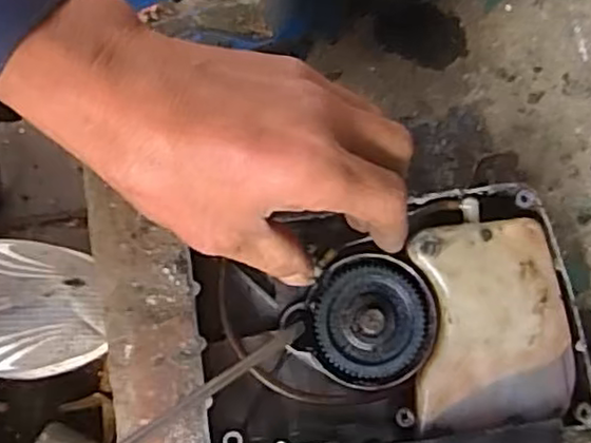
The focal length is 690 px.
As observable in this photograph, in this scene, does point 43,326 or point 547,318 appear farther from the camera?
point 43,326

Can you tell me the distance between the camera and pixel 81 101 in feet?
0.835

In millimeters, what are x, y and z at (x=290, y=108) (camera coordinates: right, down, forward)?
(-2, -44, 266)

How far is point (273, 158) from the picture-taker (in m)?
0.257

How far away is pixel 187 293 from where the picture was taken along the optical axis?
42.3 cm

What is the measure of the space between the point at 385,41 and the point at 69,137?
0.244m

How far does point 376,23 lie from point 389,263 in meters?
0.177

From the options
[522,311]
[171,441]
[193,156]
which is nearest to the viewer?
[193,156]

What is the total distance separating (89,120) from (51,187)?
386mm

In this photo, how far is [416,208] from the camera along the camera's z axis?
0.353m

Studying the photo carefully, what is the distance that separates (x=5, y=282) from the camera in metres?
0.535

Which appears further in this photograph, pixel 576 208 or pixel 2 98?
pixel 576 208

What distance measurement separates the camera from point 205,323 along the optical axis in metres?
0.349

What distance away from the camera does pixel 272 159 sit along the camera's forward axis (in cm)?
25.7

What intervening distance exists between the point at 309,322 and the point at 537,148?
0.600ft

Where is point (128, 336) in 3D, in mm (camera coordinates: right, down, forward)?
(-98, 68, 421)

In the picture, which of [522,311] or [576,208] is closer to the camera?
[522,311]

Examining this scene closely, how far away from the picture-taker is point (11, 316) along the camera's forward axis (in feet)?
1.713

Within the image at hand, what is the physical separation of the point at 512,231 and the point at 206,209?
16.4cm

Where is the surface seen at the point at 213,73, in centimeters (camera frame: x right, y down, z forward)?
(-3.1, -5.6, 26.6)

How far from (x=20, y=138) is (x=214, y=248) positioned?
40.8 cm

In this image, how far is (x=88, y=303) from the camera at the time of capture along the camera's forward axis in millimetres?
537

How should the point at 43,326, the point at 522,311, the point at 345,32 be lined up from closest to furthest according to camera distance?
1. the point at 522,311
2. the point at 345,32
3. the point at 43,326
